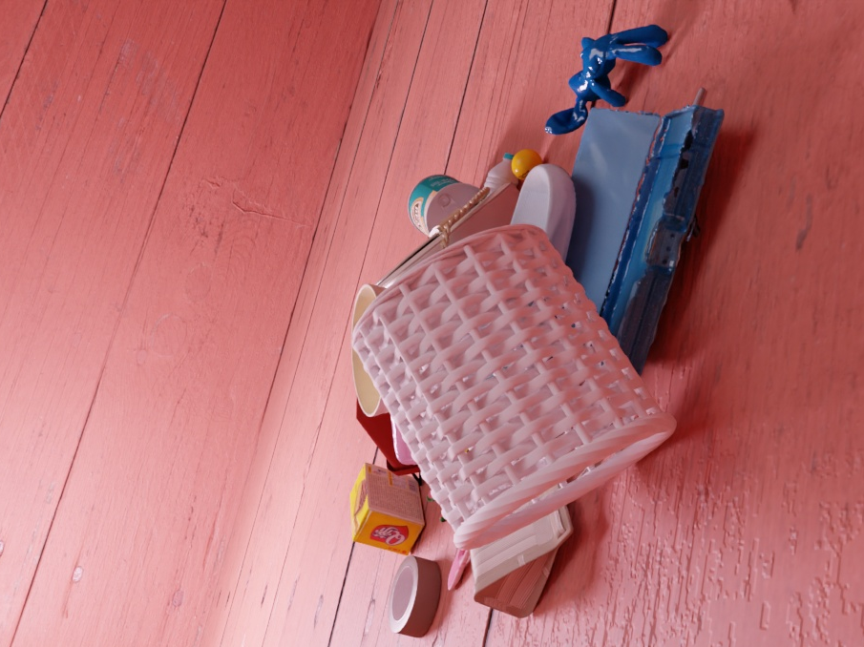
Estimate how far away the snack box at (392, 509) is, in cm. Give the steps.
Endpoints: (387, 469), (387, 550)
Actual size ≈ 11.1 cm
Size in the image = 550 - 469 = 81 px
Focal length ≈ 880 px
Depth = focal length · actual size / size in the image = 880 · 11.1 / 81 = 120.6 cm
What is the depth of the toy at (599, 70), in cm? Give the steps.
Endpoints: (652, 24), (558, 135)
Actual size ≈ 16.1 cm
Size in the image = √((652 - 558)² + (135 - 24)²) = 145 px
Depth = focal length · actual size / size in the image = 880 · 16.1 / 145 = 97.7 cm
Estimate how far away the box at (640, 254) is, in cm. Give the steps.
Endpoints: (710, 108), (637, 372)
Actual size ≈ 24.5 cm
Size in the image = √((710 - 637)² + (372 - 108)²) = 274 px
Depth = focal length · actual size / size in the image = 880 · 24.5 / 274 = 78.7 cm
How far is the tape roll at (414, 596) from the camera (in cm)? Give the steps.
Endpoints: (423, 557), (405, 635)
Actual size ≈ 9.7 cm
Size in the image = √((423 - 405)² + (635 - 557)²) = 80 px
Depth = focal length · actual size / size in the image = 880 · 9.7 / 80 = 106.7 cm
